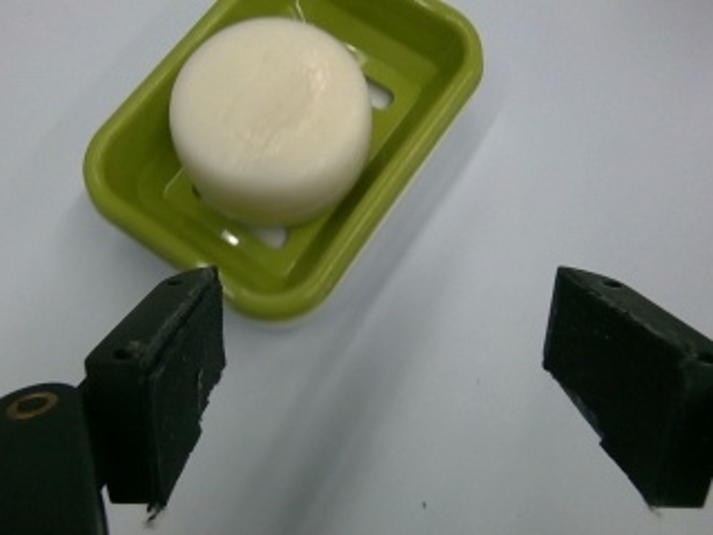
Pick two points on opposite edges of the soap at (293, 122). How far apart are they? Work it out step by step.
Physical span ~ 6.2 cm
Endpoints: (170, 122), (370, 122)
Span in pixels = 370 - 170 = 200 px
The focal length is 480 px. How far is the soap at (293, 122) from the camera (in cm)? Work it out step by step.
Depth = focal length * physical span / span in pixels = 480 * 6.2 / 200 = 14.9 cm
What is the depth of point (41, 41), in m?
0.210
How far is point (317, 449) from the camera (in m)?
0.168
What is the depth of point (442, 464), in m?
0.167
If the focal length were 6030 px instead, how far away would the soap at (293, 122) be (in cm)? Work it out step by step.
Depth = focal length * physical span / span in pixels = 6030 * 6.2 / 200 = 186.9 cm
